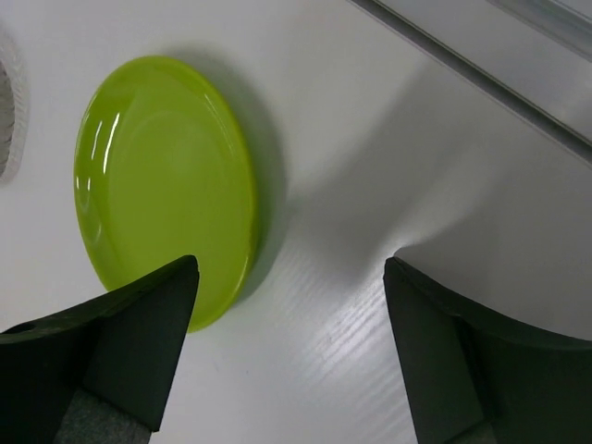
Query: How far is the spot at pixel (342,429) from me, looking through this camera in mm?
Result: 170 mm
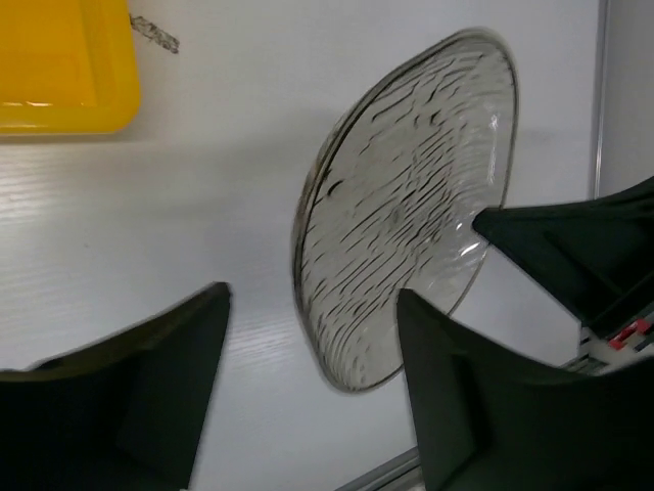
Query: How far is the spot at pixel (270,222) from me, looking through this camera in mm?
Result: 305 mm
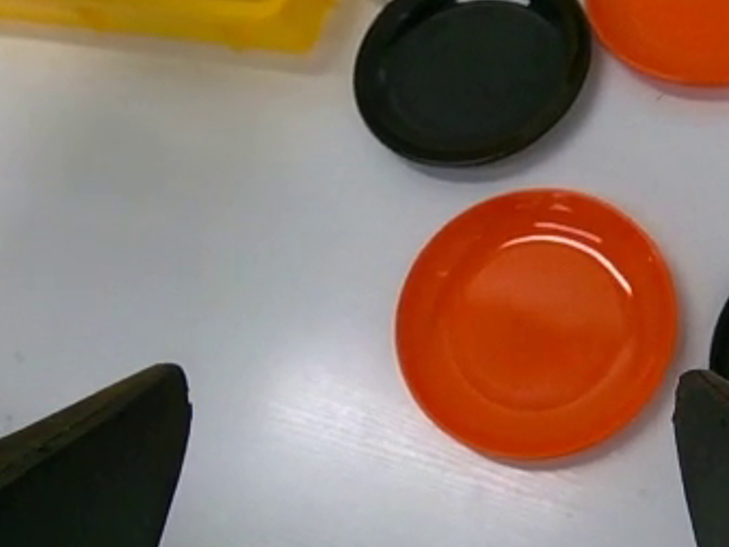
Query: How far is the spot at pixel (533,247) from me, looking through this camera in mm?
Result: 471 mm
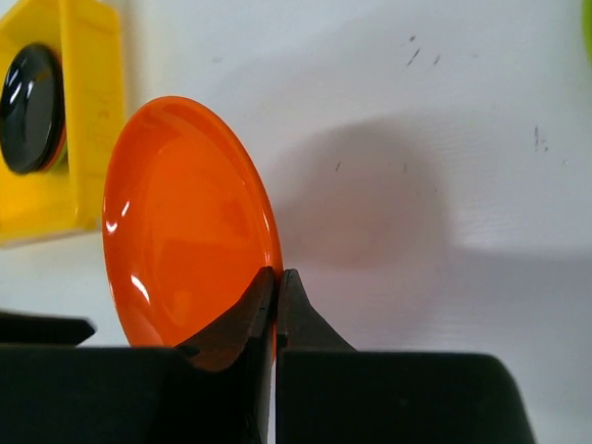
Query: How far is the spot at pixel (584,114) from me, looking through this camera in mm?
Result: 192 mm
